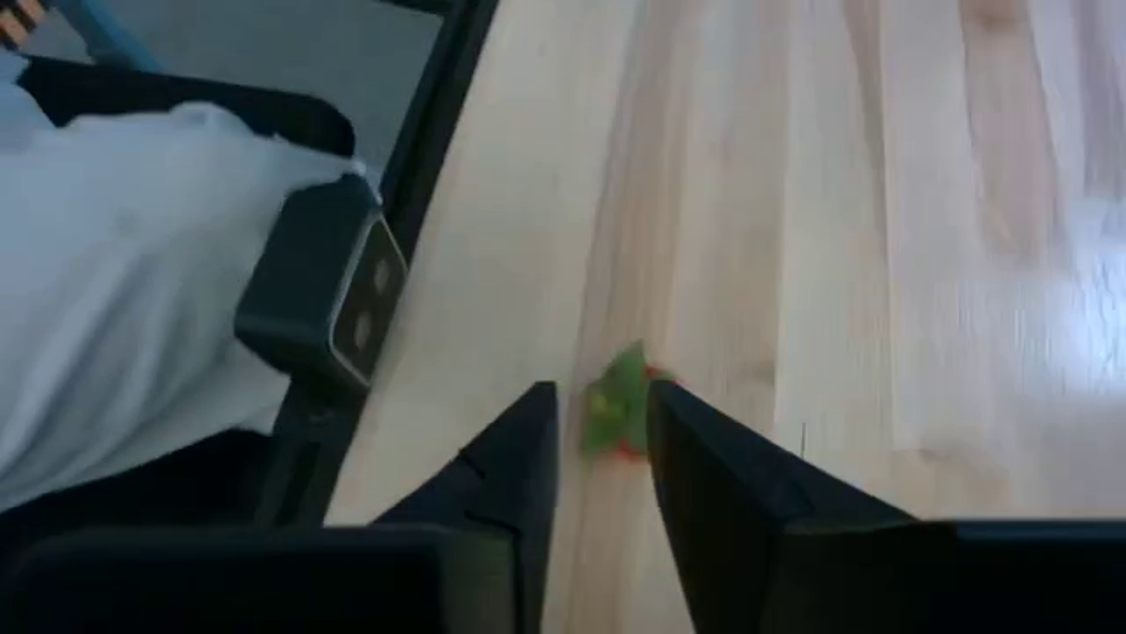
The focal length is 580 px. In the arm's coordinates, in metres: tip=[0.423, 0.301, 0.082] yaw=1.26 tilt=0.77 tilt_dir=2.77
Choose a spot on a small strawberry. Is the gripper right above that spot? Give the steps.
Small strawberry: pixel (620, 409)
Spot straight below the gripper: (576, 475)
Gap right in the picture ≈ 0.015 m
Gap up in the picture ≈ 0.022 m
Picture right, in the arm's axes = (cos(yaw), sin(yaw)) = (cos(1.26), sin(1.26)) = (0.306, 0.952)
Picture up, in the arm's axes = (-sin(yaw), cos(yaw)) = (-0.952, 0.306)
Move = gap right × picture right + gap up × picture up = 0.015 × (0.306, 0.952) + 0.022 × (-0.952, 0.306) = (-0.016, 0.021) m
Goal = tip + move = (0.423, 0.301) + (-0.016, 0.021) = (0.407, 0.322) m
Distance to move = √((-0.016)² + 0.021²) = 0.026 m
Lined up (within 0.02 m)? 0.026 ≥ 0.02, so no
